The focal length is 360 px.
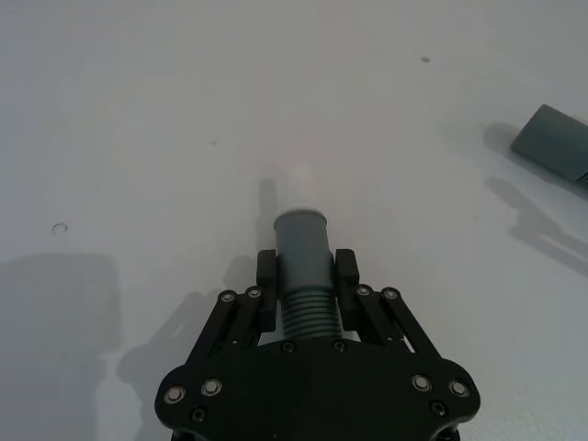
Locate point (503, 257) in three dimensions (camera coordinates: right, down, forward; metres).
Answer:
(0.092, 0.016, 0.157)

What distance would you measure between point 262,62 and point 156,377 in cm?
17.6

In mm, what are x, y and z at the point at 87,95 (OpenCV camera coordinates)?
(-112, -69, 195)

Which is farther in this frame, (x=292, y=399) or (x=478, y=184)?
(x=478, y=184)

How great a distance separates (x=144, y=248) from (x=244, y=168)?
60 mm

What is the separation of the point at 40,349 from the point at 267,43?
0.199 m

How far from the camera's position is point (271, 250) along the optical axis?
160mm

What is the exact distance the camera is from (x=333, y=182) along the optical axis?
0.578ft

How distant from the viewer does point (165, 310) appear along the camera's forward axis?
14.6 centimetres

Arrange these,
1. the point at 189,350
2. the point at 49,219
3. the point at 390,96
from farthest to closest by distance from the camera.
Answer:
the point at 390,96, the point at 49,219, the point at 189,350

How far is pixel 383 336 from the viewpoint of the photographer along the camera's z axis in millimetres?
125

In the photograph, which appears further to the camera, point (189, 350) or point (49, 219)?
point (49, 219)

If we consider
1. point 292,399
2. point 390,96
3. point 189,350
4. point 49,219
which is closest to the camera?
point 292,399

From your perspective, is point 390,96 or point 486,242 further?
point 390,96

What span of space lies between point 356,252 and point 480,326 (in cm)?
5.7

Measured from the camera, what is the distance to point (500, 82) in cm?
21.1

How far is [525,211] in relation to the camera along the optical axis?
16.8cm

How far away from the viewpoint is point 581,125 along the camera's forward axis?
0.545 ft

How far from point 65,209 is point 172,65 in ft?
0.333

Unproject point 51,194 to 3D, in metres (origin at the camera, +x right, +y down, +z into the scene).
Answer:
(-0.116, -0.013, 0.172)

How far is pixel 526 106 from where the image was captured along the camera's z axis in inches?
7.93

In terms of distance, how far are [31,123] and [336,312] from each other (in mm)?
182

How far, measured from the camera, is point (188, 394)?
10.3cm
